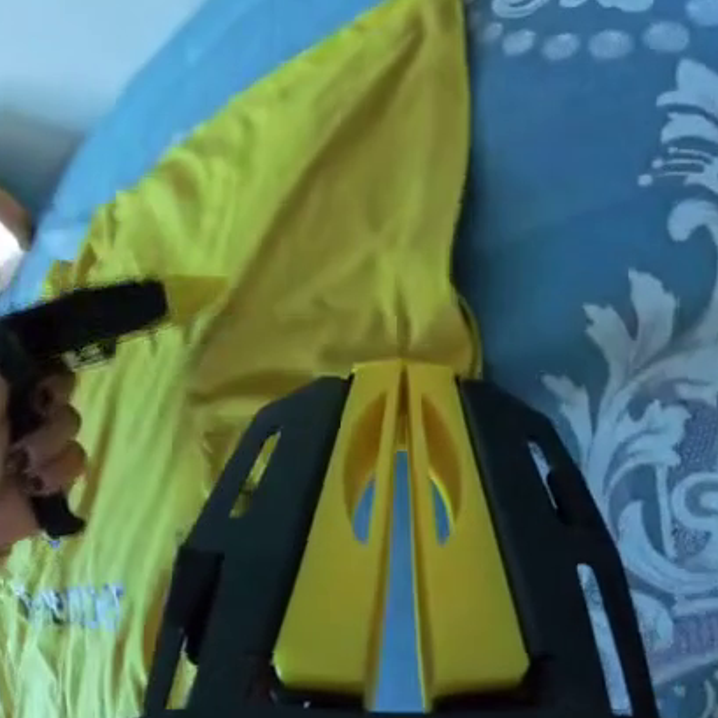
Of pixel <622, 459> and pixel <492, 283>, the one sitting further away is pixel <492, 283>.
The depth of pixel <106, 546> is 388 mm.
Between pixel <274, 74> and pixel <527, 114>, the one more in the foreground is pixel <527, 114>.
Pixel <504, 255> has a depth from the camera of 200 mm.
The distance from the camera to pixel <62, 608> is 437 mm.
